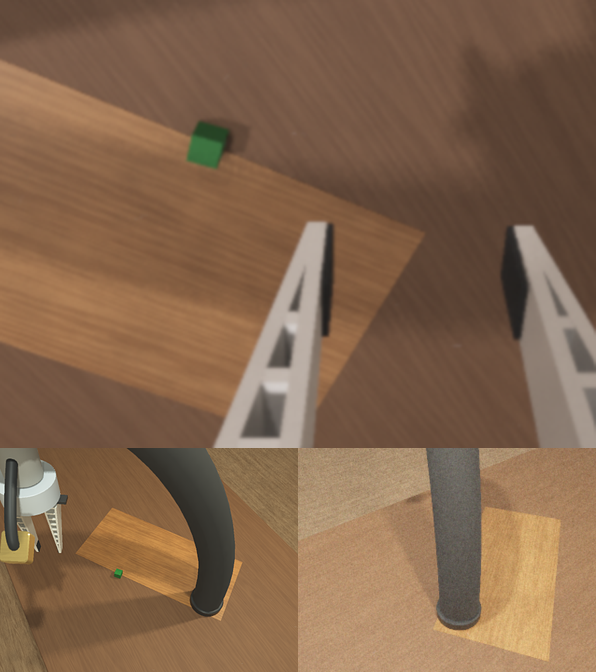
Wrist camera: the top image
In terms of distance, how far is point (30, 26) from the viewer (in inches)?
17.39

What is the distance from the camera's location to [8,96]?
46.9cm

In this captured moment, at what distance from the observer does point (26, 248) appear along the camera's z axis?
1.750 feet

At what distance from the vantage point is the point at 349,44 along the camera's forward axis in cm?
42.4
